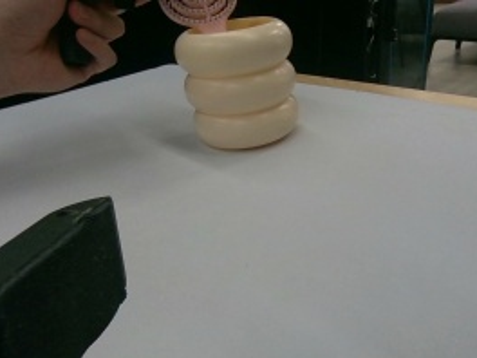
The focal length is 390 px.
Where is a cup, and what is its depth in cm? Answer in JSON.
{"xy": [239, 85], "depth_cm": 32.5}
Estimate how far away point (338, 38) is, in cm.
148.8
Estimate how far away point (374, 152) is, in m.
0.335
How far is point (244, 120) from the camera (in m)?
0.343
